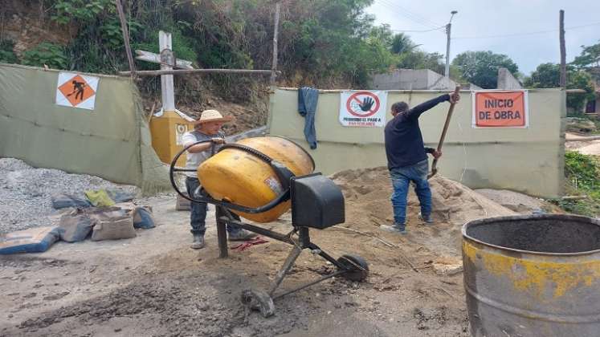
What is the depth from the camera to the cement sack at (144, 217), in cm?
513.7
